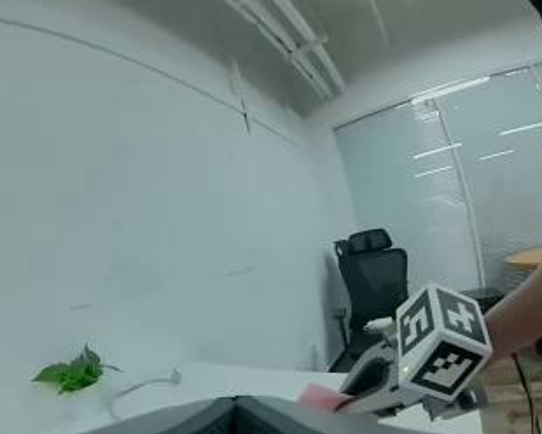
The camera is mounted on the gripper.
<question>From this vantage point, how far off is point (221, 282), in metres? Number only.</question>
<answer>1.22</answer>
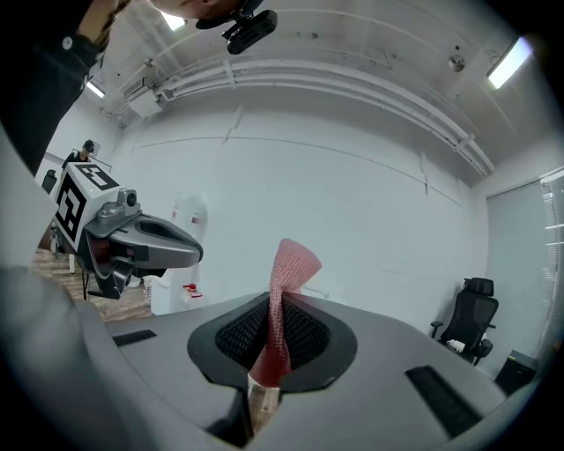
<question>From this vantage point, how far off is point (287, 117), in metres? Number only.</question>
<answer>1.38</answer>
